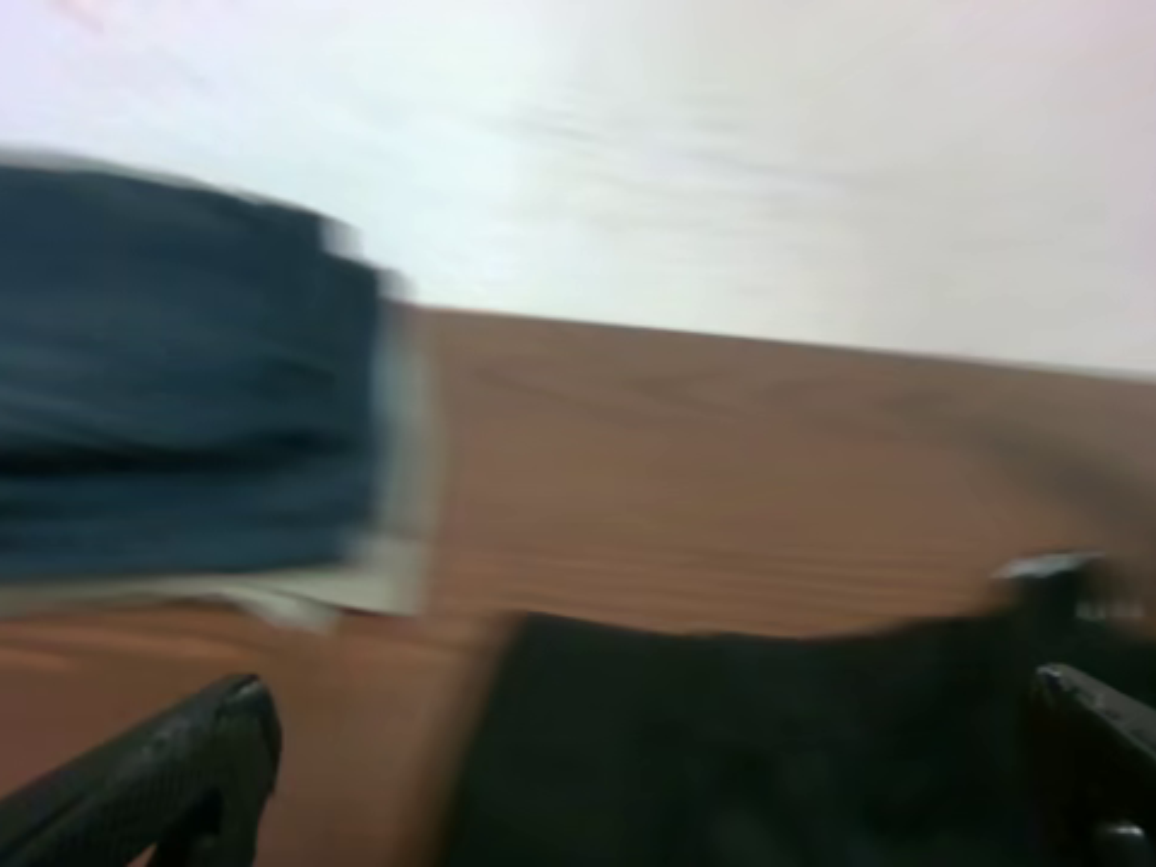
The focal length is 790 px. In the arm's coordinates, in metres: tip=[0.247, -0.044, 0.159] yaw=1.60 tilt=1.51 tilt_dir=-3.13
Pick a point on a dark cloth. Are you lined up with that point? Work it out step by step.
Dark cloth: at (126, 323)
Spot straight below the gripper: below the picture
Offset right in the picture ≈ -0.212 m
Offset up in the picture ≈ 0.252 m
Picture right, in the arm's axes = (cos(yaw), sin(yaw)) = (cos(1.60), sin(1.60)) = (-0.029, 1.000)
Picture up, in the arm's axes = (-sin(yaw), cos(yaw)) = (-1.000, -0.029)
Move = offset right × picture right + offset up × picture up = -0.212 × (-0.029, 1.000) + 0.252 × (-1.000, -0.029) = (-0.246, -0.219) m
Target = tip + move = (0.247, -0.044) + (-0.246, -0.219) = (0.001, -0.263) m
Distance to move = √((-0.246)² + (-0.219)²) = 0.329 m
Lined up (within 0.02 m)? 0.329 ≥ 0.02, so no
